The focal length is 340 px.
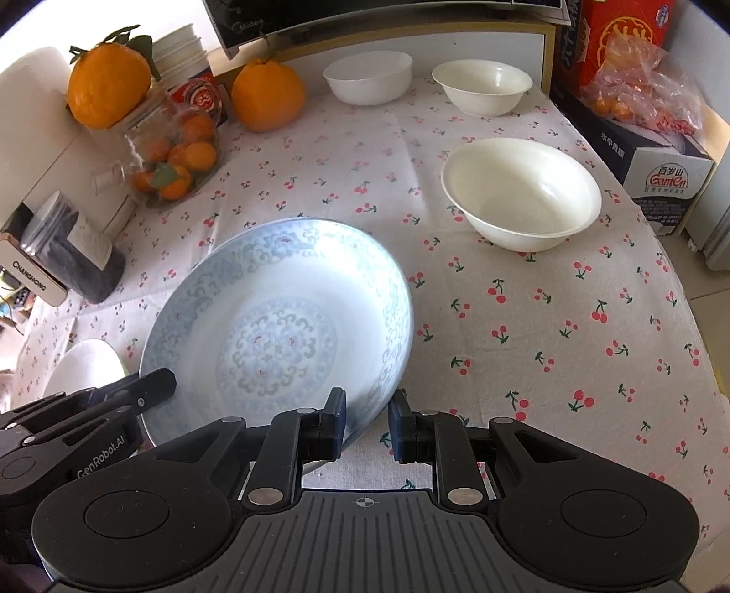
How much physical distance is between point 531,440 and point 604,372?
14.5 centimetres

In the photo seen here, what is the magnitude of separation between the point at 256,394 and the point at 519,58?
0.553 meters

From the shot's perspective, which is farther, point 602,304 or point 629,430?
point 602,304

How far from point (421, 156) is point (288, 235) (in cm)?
17.4

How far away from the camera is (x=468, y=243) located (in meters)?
0.238

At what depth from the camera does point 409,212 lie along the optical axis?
0.862 feet

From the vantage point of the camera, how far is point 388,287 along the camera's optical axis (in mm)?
166

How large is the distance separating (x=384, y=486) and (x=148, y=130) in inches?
15.57

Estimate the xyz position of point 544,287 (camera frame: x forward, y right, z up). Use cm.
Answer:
(21.0, 12.2, 1.8)

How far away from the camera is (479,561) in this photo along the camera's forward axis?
0.040m

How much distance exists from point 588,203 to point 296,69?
409 millimetres

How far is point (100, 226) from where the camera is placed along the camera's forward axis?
30.2cm

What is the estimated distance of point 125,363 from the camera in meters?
0.244

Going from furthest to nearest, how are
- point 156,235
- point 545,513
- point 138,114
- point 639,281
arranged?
point 156,235
point 138,114
point 639,281
point 545,513

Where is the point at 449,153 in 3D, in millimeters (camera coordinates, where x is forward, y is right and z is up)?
(295, 80, 155)

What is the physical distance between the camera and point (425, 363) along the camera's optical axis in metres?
0.201

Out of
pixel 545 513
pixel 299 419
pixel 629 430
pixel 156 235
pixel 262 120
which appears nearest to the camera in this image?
pixel 545 513

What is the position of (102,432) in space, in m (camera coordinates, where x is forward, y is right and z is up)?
(0.098, -0.103, -0.046)

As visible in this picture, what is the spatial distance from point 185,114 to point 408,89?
0.923 feet

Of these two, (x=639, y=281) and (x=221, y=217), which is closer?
(x=639, y=281)

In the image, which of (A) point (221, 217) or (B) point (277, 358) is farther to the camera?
(A) point (221, 217)

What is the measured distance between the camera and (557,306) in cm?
20.2

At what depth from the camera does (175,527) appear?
0.043 m
